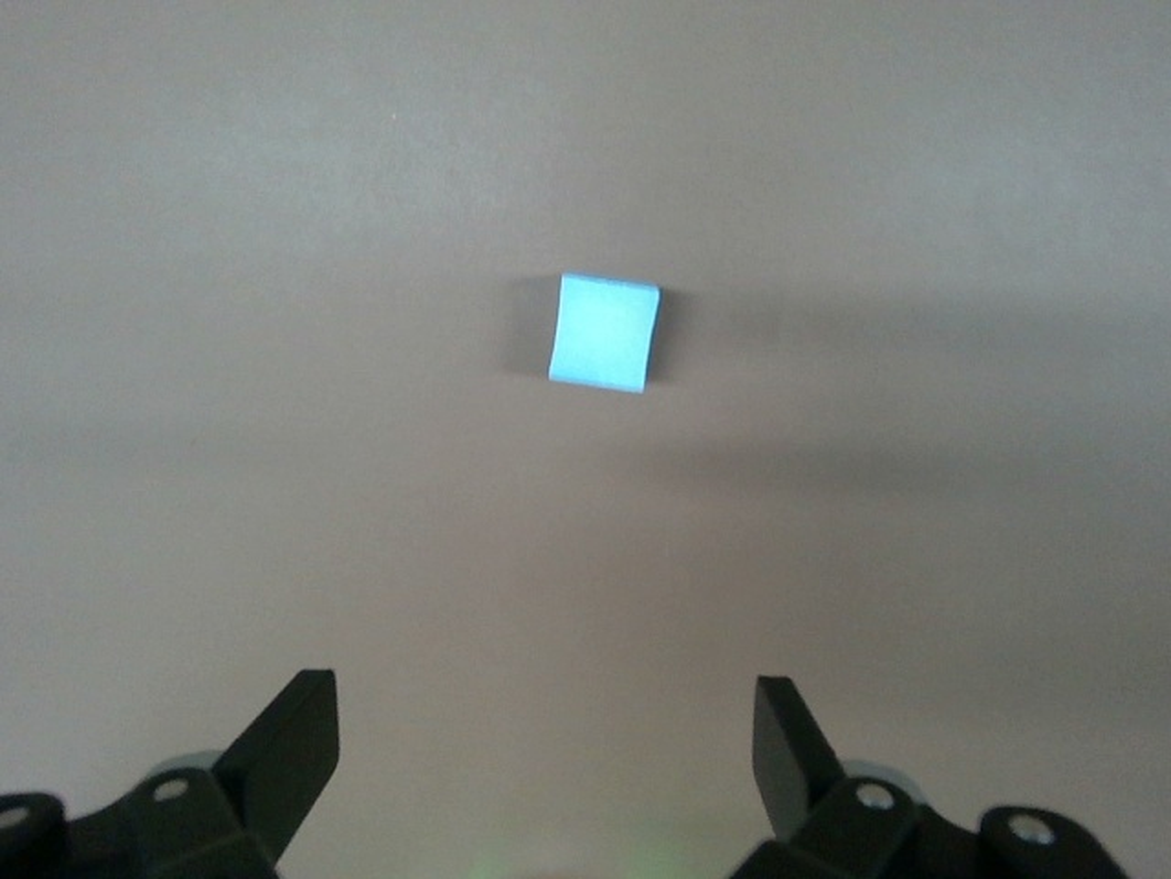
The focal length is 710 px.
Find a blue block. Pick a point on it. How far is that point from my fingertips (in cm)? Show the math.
Where the fingertips would meet: at (546, 715), depth ≈ 16.4 cm
Blue block: at (604, 315), depth ≈ 41.6 cm
Ahead = object depth − fingertip depth = 41.6 − 16.4 = 25.2 cm
Right of the fingertips ≈ 1.8 cm
Down from the fingertips ≈ -13.9 cm
Total distance = √(ahead² + right² + down²) = √(25.2² + 1.8² + (-13.9)²) = 28.8 cm
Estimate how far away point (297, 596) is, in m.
0.539
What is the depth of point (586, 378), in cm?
42.7
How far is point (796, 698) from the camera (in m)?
0.139
